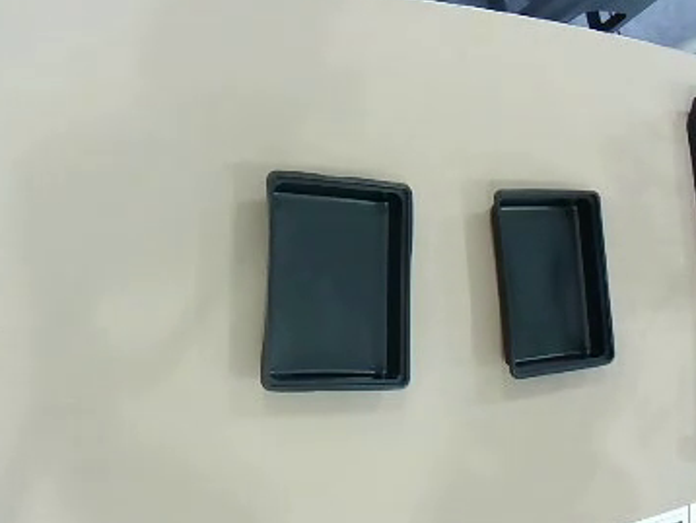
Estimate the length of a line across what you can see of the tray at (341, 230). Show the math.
True span ≈ 13.0 cm
Edge pixels: (268, 280), (408, 282)
Apparent span = √((408 - 268)² + (282 - 280)²) = 140 px
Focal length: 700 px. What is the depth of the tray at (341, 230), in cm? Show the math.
Distance = focal length × true span / apparent span = 700 × 13.0 / 140 = 65.0 cm
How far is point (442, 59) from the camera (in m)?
0.68
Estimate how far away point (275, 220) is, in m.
0.60
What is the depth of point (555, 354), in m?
0.74
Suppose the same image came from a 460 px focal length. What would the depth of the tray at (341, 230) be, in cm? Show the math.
Distance = focal length × true span / apparent span = 460 × 13.0 / 140 = 42.7 cm
